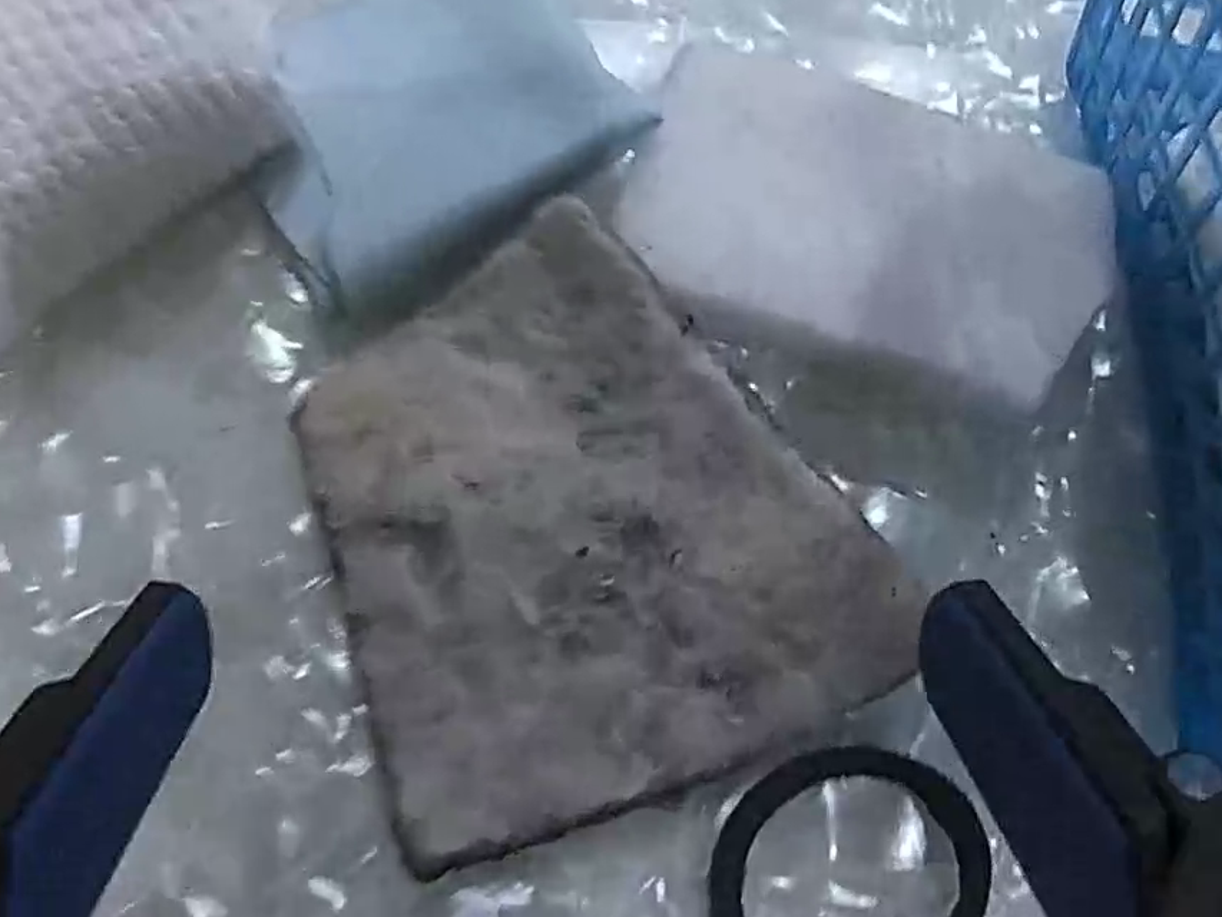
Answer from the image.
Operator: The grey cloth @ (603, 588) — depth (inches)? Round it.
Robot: 5 in
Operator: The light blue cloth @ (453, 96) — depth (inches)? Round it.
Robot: 6 in
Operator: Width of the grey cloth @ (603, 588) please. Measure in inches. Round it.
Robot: 3 in
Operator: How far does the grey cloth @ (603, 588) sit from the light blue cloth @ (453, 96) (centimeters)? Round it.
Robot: 9 cm
